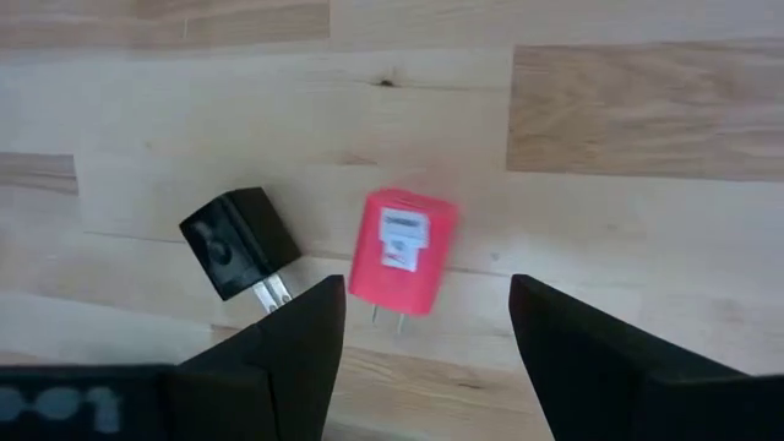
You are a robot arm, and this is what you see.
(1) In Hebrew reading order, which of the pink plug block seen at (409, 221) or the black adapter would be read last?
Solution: the black adapter
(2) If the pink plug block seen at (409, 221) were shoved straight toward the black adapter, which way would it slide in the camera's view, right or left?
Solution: left
